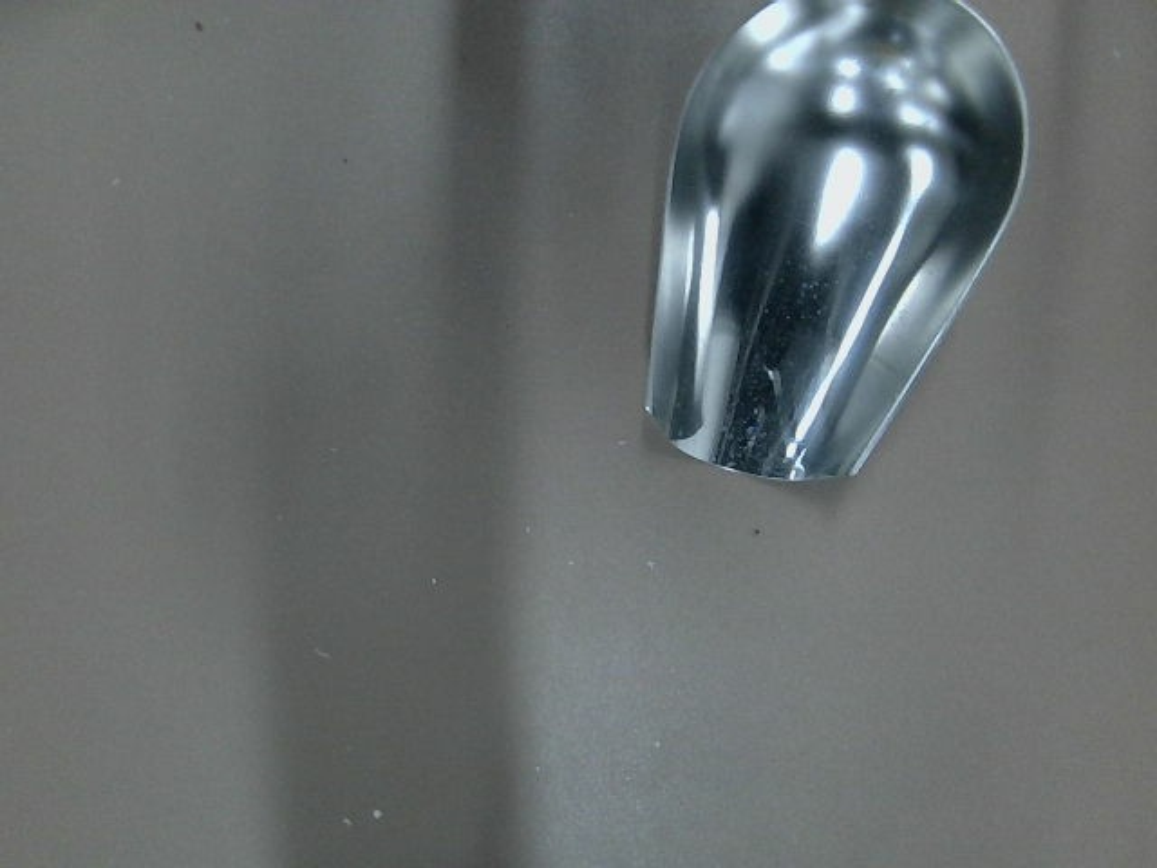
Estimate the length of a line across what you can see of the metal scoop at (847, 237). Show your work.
True span ≈ 9.4 cm
Opposite edges: (665, 214), (988, 255)
Span in the image = √((988 - 665)² + (255 - 214)²) = 326 px
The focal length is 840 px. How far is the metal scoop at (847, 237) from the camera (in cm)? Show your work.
Depth = focal length × true span / span in the image = 840 × 9.4 / 326 = 24.2 cm
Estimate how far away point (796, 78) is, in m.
0.243
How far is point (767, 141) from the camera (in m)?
0.246
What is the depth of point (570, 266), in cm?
27.9
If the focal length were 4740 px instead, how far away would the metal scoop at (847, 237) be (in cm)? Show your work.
Depth = focal length × true span / span in the image = 4740 × 9.4 / 326 = 136.7 cm
